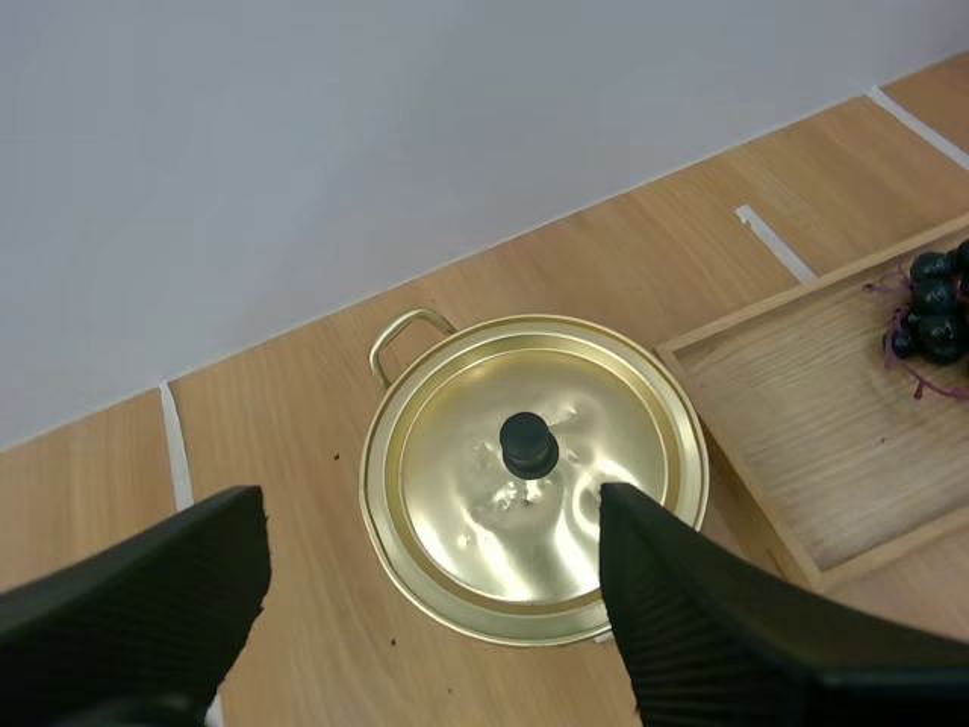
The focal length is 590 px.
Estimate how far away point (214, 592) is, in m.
0.09
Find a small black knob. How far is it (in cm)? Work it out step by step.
Position in the image: (529, 443)
Edges: (501, 451), (556, 440)
Size in pixels = √((556 - 501)² + (451 - 440)²) = 56 px
True size ≈ 2.6 cm
Distance = focal length · true size / size in pixels = 590 · 2.6 / 56 = 27.4 cm
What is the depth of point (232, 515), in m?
0.10
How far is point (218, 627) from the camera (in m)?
0.09
